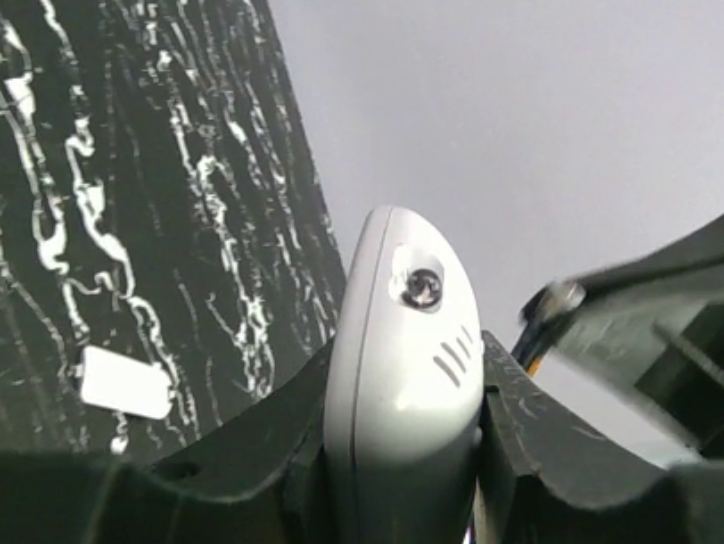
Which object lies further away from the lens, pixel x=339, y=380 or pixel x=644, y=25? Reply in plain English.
It's pixel x=644, y=25.
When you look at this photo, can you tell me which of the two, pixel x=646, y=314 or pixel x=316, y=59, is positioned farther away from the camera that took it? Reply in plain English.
Pixel x=316, y=59 is farther.
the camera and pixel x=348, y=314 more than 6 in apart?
no
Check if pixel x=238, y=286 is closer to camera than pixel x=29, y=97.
no
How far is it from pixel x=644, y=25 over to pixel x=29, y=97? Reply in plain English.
Roughly 24.1 in in a straight line.
